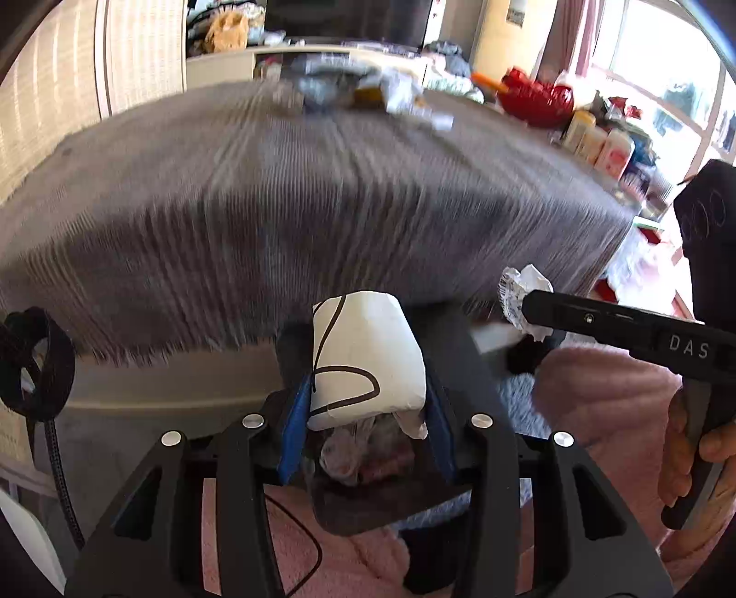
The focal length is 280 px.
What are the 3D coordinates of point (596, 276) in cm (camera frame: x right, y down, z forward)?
(33.7, -3.1, 32.2)

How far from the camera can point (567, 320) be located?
11.4cm

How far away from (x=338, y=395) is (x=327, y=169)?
0.409 feet

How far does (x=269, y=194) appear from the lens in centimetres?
13.7

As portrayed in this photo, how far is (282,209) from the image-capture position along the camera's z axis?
14.1cm

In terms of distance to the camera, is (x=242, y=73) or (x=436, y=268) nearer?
(x=436, y=268)

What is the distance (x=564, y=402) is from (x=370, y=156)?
0.408 m

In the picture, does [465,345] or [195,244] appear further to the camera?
[465,345]

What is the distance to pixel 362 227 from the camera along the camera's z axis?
16.7 cm

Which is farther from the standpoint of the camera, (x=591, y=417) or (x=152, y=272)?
(x=591, y=417)

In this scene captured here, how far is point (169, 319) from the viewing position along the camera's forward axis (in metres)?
0.181

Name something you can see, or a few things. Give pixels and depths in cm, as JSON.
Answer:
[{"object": "white carton", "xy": [363, 355], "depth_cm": 10.3}]

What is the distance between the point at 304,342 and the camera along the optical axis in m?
0.249

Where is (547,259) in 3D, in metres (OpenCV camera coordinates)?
(0.187, -0.040, 0.254)

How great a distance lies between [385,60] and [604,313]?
1671 mm

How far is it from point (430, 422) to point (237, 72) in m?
1.687

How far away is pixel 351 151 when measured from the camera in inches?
6.89

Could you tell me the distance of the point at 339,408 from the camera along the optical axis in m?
0.093
